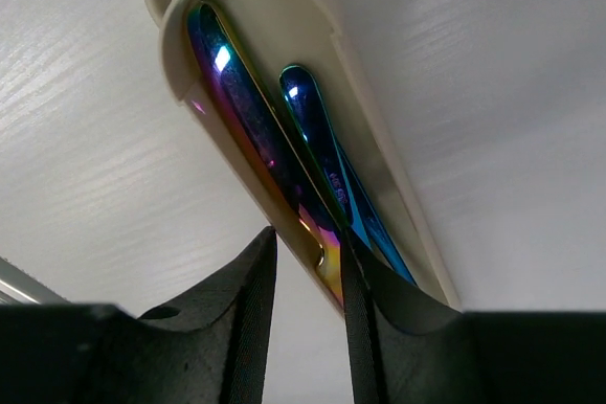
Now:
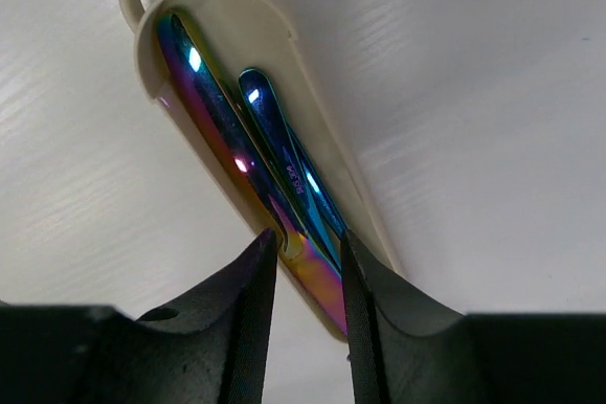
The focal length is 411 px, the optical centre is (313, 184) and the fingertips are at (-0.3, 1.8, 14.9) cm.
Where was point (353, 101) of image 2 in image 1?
[411, 109]
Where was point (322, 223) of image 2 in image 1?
[368, 238]
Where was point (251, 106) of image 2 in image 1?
[293, 107]
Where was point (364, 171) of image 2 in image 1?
[417, 186]
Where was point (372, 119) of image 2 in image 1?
[431, 132]
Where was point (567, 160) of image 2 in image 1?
out of view
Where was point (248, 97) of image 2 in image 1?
[290, 98]
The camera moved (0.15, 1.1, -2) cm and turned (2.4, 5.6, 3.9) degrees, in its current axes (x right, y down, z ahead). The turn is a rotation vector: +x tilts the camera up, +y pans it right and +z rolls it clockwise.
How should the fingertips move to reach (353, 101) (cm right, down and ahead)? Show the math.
Same point in image 1: (411, 109)
Lens distortion: small
Without the rotation = (411, 109) rotated by (-2.4, -5.6, -3.9) degrees = (364, 123)
Shift in y = 123 - 101 = 22 px
Pixels from centre = 123 - 184 = -61 px
Depth = (focal length × move down - pixels from centre × move ahead) / shift = (411 × 1.1 - (-61) × (-2)) / 22 = (452.1 - 122) / 22 = 330.1 / 22 = 15.0 cm
Right of the camera = (x - centre x) × depth / focal length = (353 - 313) × 15.0 / 411 = 1.5 cm
Down from the camera = (y - centre y) × depth / focal length = (101 - 184) × 15.0 / 411 = -3.0 cm
From the fingertips = (right, down, depth) - fingertips = (1.5, -3.0, 15.0) - (-0.3, 1.8, 14.9) = (1.8, -4.8, 0.1) cm
Between the fingers? no
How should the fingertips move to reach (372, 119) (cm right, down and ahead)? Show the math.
Same point in image 1: (431, 132)
Lens distortion: small
Without the rotation = (431, 132) rotated by (-2.4, -5.6, -3.9) degrees = (385, 144)
Shift in y = 144 - 119 = 25 px
Pixels from centre = 144 - 184 = -40 px
Depth = (focal length × move down - pixels from centre × move ahead) / shift = (411 × 1.1 - (-40) × (-2)) / 25 = (452.1 - 80) / 25 = 372.1 / 25 = 14.9 cm
Right of the camera = (x - centre x) × depth / focal length = (372 - 313) × 14.9 / 411 = 2.1 cm
Down from the camera = (y - centre y) × depth / focal length = (119 - 184) × 14.9 / 411 = -2.4 cm
From the fingertips = (right, down, depth) - fingertips = (2.1, -2.4, 14.9) - (-0.3, 1.8, 14.9) = (2.4, -4.2, 0.0) cm
Between the fingers? no
